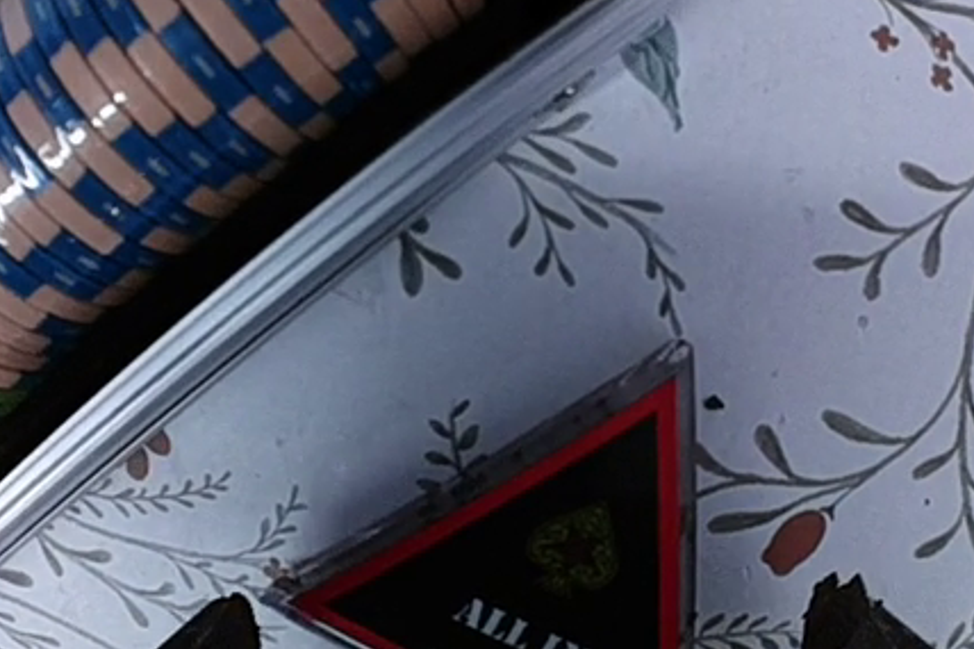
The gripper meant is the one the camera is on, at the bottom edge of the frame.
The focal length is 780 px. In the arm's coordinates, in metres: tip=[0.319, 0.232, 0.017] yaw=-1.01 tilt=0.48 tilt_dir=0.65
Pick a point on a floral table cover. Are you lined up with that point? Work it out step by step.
Floral table cover: pixel (922, 162)
Where the gripper would land: (536, 639)
Offset right in the image ≈ 0.057 m
Offset up in the image ≈ 0.063 m
Image right, in the arm's axes = (cos(yaw), sin(yaw)) = (cos(-1.01), sin(-1.01)) = (0.532, -0.847)
Image up, in the arm's axes = (-sin(yaw), cos(yaw)) = (0.847, 0.532)
Move = offset right × image right + offset up × image up = 0.057 × (0.532, -0.847) + 0.063 × (0.847, 0.532) = (0.084, -0.015) m
Goal = tip + move = (0.319, 0.232) + (0.084, -0.015) = (0.403, 0.217) m
Length of the move = √(0.084² + (-0.015)²) = 0.085 m
Lined up (within 0.02 m)? 0.085 ≥ 0.02, so no
